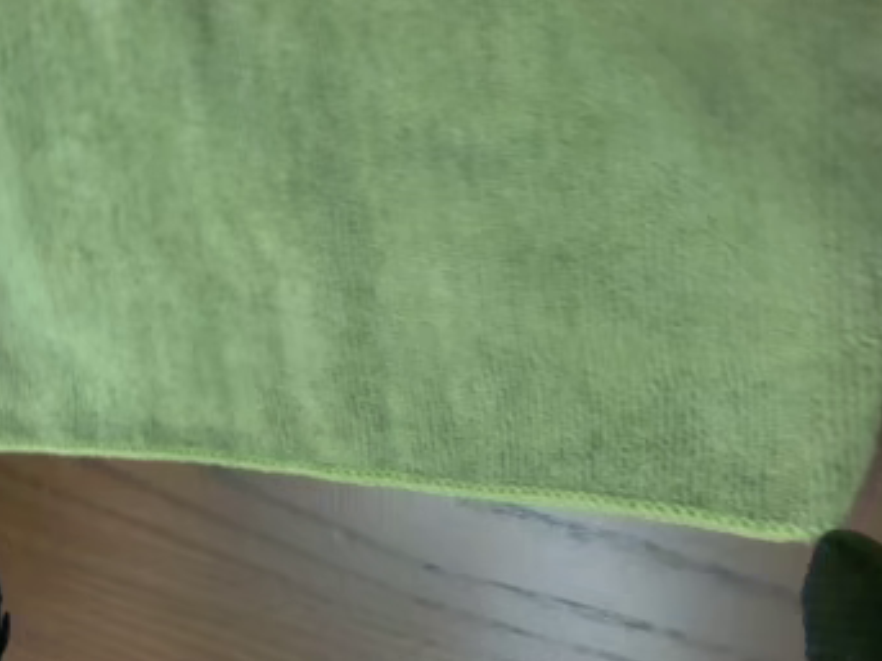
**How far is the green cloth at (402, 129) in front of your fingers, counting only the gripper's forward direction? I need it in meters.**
0.123 m

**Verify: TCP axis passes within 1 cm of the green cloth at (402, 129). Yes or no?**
No

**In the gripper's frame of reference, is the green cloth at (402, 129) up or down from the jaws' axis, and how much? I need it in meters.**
0.024 m up

